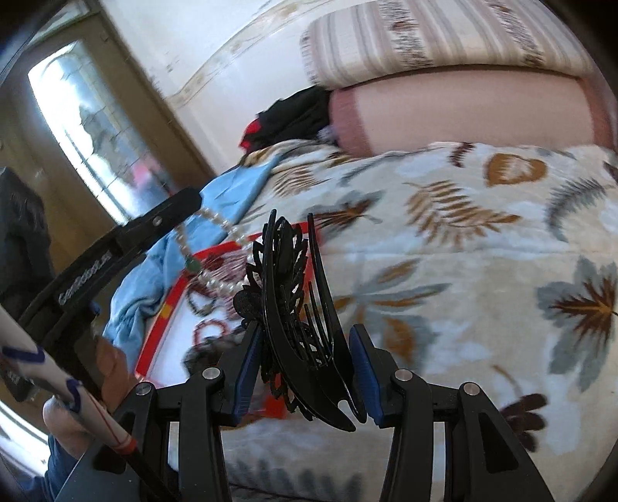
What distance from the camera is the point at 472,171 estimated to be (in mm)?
292

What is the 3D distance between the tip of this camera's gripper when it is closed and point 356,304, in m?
0.12

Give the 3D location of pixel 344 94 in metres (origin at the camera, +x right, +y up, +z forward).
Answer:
(0.100, 0.441, 0.482)

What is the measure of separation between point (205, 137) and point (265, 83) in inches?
21.09

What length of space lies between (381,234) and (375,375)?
0.24m

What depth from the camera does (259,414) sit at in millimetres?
180

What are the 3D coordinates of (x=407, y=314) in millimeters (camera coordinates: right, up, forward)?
(97, -46, 208)

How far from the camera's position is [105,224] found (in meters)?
0.76

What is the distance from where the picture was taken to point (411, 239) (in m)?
0.27

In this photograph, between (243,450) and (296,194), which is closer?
(243,450)

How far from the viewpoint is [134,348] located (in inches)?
13.47

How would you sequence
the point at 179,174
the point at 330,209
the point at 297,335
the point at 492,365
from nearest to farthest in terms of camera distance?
the point at 297,335, the point at 492,365, the point at 330,209, the point at 179,174

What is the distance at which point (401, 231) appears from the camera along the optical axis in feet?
0.93

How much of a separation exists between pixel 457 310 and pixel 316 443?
0.558 ft

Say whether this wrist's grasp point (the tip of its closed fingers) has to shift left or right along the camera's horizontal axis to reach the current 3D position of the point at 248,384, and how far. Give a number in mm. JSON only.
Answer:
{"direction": "left", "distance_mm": 22}

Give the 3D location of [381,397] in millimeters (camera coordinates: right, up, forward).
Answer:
(25, -44, 67)

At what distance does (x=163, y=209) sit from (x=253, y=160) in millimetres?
697

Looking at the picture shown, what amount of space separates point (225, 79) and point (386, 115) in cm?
80.8

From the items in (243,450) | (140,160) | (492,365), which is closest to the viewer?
(492,365)

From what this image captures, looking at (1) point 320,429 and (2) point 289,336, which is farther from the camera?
(1) point 320,429

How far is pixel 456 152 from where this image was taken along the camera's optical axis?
354 millimetres

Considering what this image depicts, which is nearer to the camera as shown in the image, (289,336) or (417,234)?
(289,336)

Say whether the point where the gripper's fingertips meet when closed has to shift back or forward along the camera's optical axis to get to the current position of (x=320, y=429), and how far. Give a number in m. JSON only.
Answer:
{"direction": "forward", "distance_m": 0.034}

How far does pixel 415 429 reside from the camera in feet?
0.16

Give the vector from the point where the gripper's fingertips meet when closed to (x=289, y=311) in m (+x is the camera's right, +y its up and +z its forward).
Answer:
(-0.008, 0.017, -0.025)

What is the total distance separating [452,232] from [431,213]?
0.05m

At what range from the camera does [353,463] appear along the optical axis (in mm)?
131
